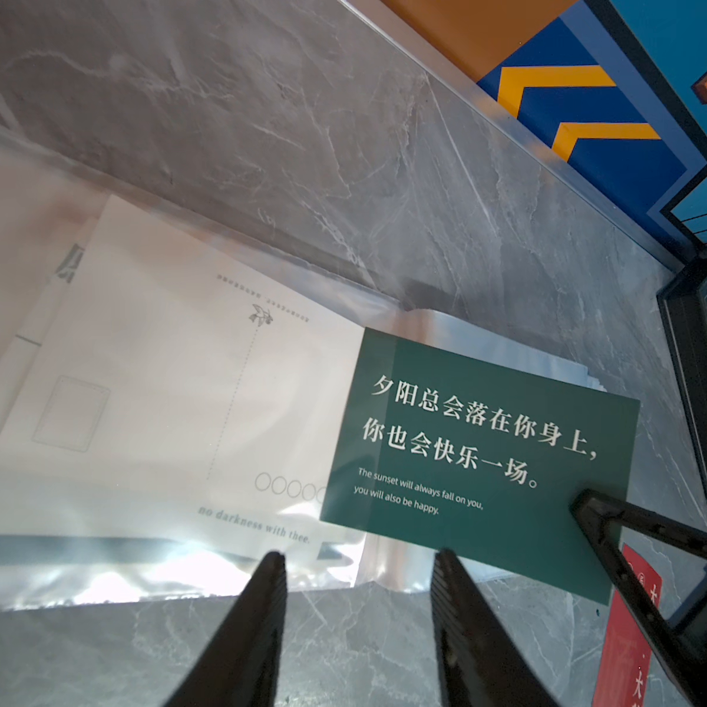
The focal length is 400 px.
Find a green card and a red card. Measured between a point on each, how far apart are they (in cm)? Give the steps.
Green card: pixel (471, 448), depth ≈ 20.2 cm
Red card: pixel (624, 666), depth ≈ 35.8 cm
Offset across the image ≈ 28.8 cm
Depth offset = 35.8 − 20.2 = 15.6 cm
Straight-line distance = √(offset across the image² + depth offset²) = √(28.8² + 15.6²) = 32.8 cm
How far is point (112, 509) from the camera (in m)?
0.140
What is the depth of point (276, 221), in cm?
20.3
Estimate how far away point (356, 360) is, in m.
0.202
